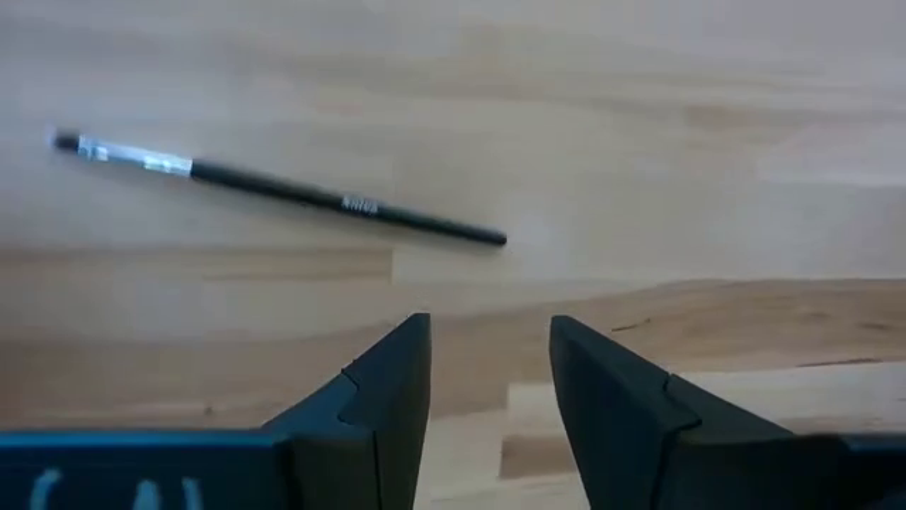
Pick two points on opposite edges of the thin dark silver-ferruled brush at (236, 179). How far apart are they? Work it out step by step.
Real span ~ 14.5 cm
Edges: (51, 139), (506, 238)
Apparent span = sqrt((506 - 51)**2 + (238 - 139)**2) = 466 px
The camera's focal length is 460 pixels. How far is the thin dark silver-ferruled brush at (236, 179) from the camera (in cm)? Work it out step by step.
Distance = focal length * real span / apparent span = 460 * 14.5 / 466 = 14.3 cm
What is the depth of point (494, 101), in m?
0.159
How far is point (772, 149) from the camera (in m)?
0.187
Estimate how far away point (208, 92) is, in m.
0.139
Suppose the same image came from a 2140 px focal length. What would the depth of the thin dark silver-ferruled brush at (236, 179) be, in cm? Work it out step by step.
Distance = focal length * real span / apparent span = 2140 * 14.5 / 466 = 66.6 cm
